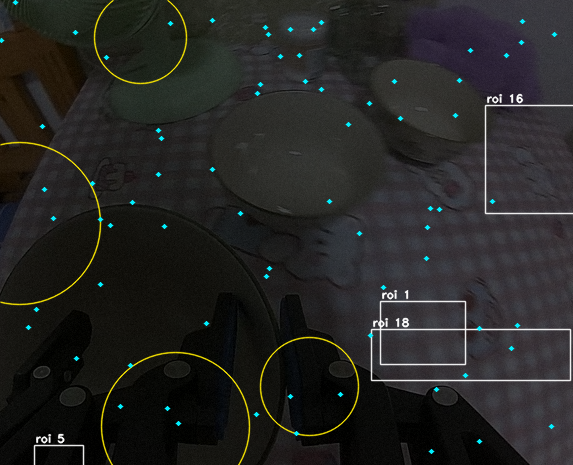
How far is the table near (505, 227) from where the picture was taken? Depth: 29 cm.
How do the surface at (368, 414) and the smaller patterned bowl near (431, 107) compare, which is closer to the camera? The surface at (368, 414) is the nearer one.
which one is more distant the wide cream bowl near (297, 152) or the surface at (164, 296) Probably the wide cream bowl near (297, 152).
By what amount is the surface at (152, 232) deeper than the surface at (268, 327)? By about 2 cm.
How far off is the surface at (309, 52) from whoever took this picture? Its depth is about 34 cm.
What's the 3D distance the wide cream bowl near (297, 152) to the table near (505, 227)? Roughly 22 cm in a straight line.
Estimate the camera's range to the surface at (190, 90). 34 cm or so.
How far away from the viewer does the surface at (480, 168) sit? Approximately 32 cm.
